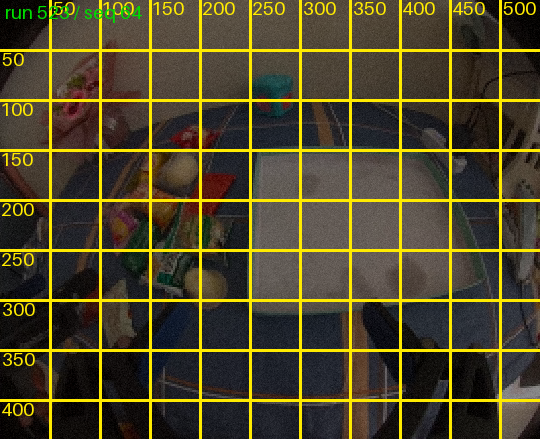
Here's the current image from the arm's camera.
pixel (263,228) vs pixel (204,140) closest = pixel (263,228)
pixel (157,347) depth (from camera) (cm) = 6.6
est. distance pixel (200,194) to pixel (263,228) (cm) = 11.3
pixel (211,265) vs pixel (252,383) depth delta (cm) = 7.3
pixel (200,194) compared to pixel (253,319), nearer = pixel (253,319)
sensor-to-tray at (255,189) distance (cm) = 25.4
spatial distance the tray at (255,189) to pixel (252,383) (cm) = 22.1
